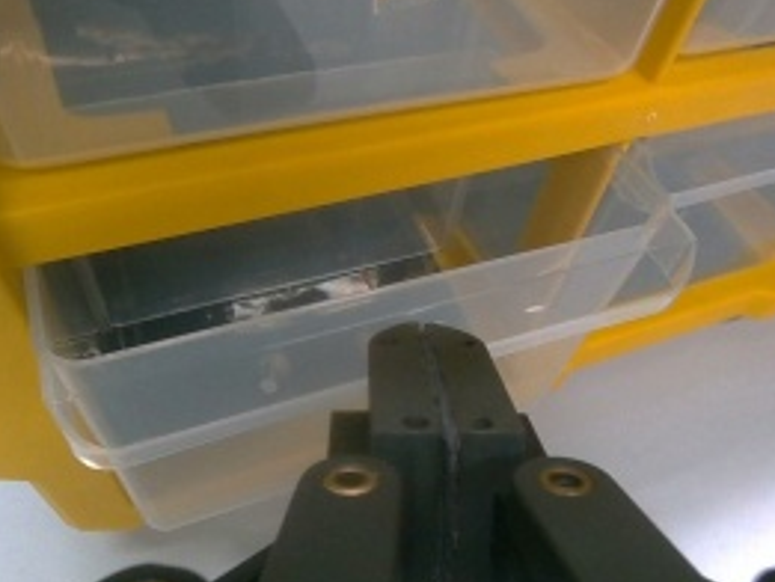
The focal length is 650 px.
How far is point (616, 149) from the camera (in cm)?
13.3
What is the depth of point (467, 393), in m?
0.085
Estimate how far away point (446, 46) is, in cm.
10.2
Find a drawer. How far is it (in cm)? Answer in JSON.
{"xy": [182, 354], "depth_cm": 8.5}
